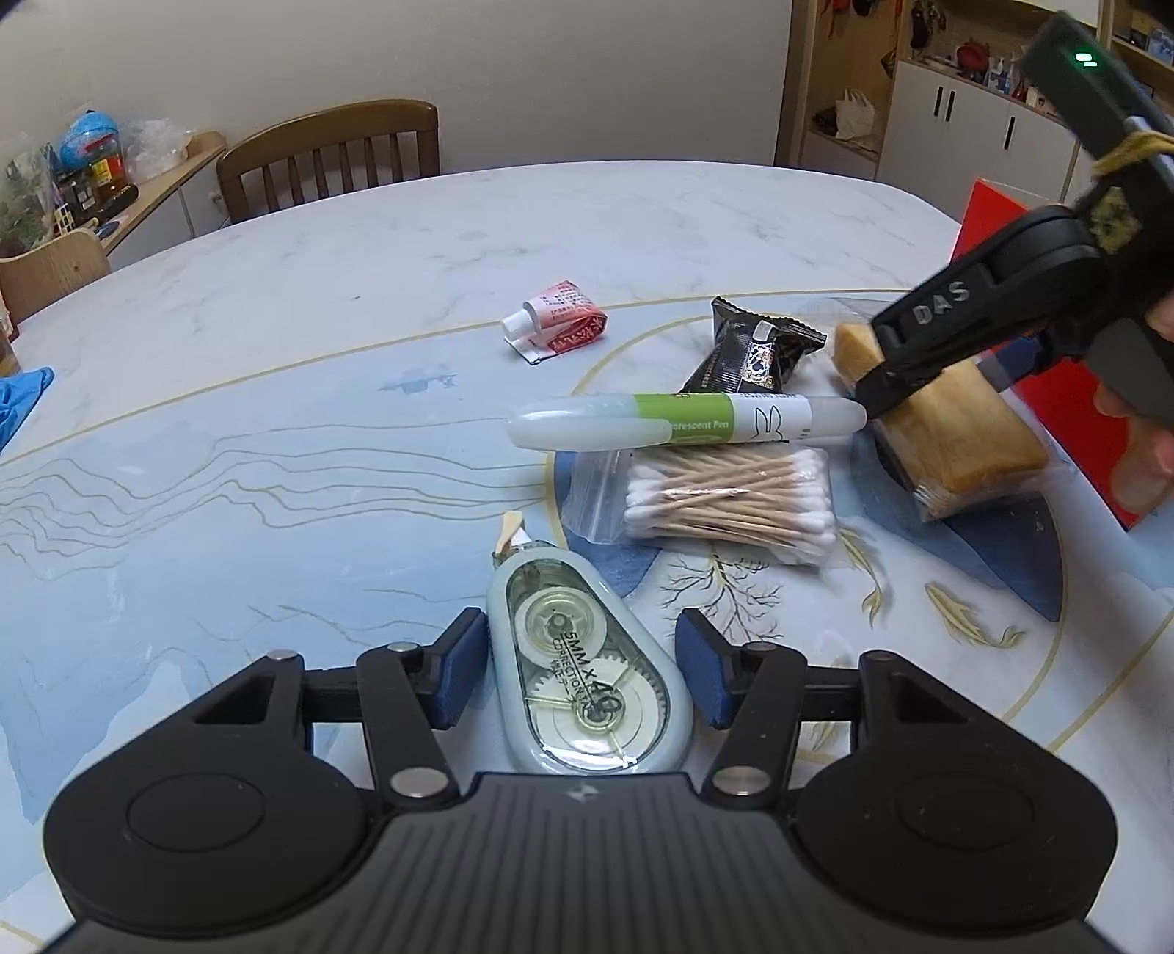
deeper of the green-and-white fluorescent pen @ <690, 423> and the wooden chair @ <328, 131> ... the wooden chair
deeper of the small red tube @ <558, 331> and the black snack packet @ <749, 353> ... the small red tube
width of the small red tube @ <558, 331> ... 0.044m
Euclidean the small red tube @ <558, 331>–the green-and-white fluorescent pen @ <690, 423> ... 0.104m
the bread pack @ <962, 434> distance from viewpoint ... 0.177m
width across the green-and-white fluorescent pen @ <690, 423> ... 0.017m
